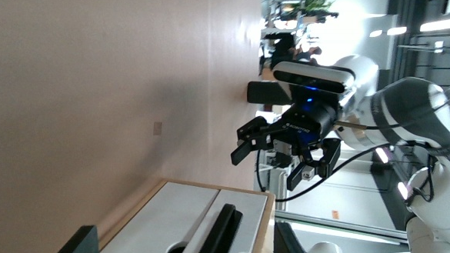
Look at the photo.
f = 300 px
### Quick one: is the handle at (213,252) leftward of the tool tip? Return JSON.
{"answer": false}

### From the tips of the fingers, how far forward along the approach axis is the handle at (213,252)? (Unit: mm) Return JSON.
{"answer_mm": 155}

